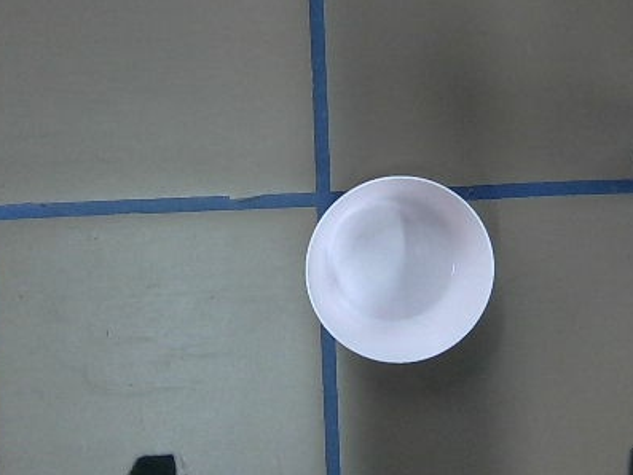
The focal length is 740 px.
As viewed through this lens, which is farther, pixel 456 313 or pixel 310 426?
pixel 310 426

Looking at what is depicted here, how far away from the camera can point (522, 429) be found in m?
0.522

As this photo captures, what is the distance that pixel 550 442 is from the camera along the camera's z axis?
20.60 inches

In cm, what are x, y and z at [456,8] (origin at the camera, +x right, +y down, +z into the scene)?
(9.4, -15.3, 48.6)

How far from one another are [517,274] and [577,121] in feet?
0.369

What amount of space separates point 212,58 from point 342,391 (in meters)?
0.244

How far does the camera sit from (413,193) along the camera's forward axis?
0.480 meters

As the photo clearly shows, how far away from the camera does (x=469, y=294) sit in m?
0.479

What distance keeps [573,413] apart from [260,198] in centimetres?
26.6

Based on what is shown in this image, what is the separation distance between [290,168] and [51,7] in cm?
18.9

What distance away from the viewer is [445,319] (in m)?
0.487

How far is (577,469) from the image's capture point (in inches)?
20.70

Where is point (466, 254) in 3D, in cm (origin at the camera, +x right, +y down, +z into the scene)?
(9.8, 1.1, 48.2)

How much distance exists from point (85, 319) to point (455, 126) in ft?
0.931

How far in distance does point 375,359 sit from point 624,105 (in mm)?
241

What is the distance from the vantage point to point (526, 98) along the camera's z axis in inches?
19.43

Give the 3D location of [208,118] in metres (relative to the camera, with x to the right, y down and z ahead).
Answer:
(-0.073, -0.080, 0.496)

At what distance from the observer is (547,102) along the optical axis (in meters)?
0.494

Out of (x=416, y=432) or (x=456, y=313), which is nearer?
(x=456, y=313)

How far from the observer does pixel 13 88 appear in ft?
1.619

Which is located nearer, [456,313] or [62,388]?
[456,313]
